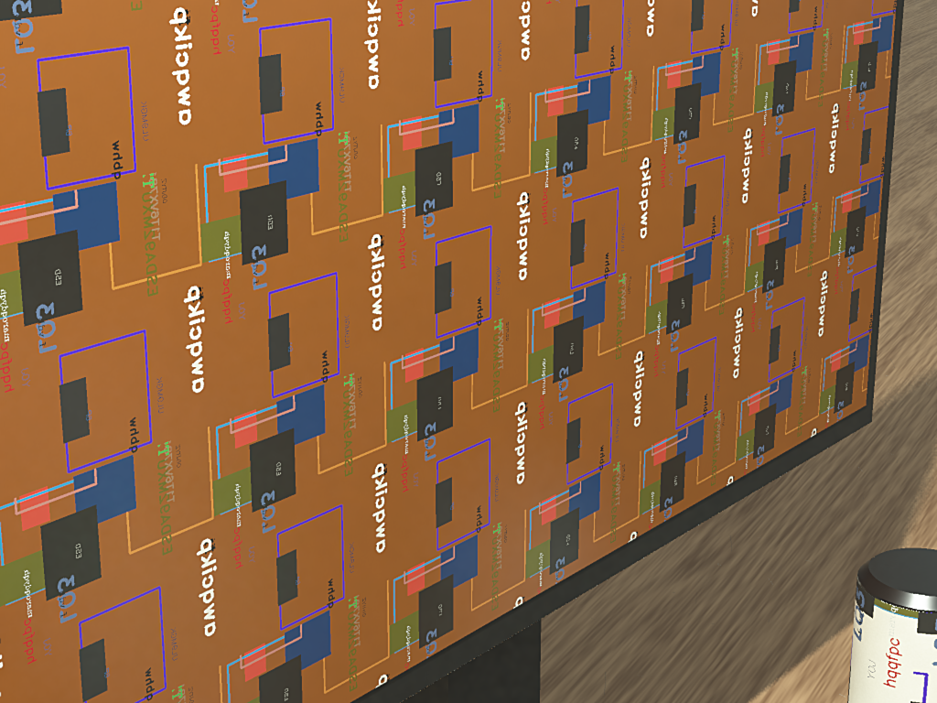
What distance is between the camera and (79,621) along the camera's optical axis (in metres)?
0.46

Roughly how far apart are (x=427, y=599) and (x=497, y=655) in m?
0.07

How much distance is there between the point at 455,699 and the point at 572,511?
0.08 m

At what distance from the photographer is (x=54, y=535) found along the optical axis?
1.453 feet

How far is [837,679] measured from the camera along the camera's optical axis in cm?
87.4

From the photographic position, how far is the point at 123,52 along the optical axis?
1.412 feet

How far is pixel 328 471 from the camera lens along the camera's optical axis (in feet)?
1.72

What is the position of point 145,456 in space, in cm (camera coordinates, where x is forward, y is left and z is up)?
(46.2, 8.6, -2.8)

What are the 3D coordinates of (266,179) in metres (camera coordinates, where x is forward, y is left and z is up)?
(0.478, 0.055, 0.047)

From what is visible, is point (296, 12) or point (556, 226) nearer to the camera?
point (296, 12)

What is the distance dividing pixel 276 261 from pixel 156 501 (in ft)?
0.24

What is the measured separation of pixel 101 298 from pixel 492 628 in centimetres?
22.7

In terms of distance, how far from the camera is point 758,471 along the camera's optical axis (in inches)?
29.45

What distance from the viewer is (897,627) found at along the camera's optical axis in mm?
665

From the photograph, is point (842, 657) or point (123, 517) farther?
point (842, 657)

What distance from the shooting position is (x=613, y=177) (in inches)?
24.17

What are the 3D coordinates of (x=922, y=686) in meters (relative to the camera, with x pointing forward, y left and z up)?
(0.668, -0.175, -0.128)

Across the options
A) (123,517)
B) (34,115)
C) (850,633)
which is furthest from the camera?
(850,633)

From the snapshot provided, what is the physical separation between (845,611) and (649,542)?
0.30m

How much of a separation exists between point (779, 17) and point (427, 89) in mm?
216

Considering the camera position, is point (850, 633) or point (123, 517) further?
point (850, 633)

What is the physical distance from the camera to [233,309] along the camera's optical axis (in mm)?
478

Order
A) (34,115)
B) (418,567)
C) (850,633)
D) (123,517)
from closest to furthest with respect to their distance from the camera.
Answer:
1. (34,115)
2. (123,517)
3. (418,567)
4. (850,633)
